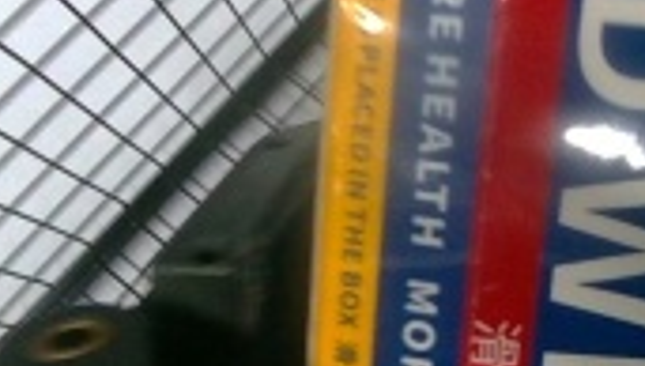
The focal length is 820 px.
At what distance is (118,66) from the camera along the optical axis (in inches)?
7.02

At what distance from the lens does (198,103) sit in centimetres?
20.9

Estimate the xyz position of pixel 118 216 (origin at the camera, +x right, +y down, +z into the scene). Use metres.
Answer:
(-0.048, 0.008, 0.216)

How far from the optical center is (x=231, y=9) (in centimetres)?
19.4

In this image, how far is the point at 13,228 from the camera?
186mm

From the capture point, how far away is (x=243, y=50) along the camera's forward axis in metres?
0.210

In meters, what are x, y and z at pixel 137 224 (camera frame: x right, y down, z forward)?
(-0.044, 0.010, 0.216)

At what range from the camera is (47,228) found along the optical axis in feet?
0.640

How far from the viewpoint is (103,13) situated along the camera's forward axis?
0.164m

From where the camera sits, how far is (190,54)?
0.194 metres

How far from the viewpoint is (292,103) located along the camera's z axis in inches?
8.53
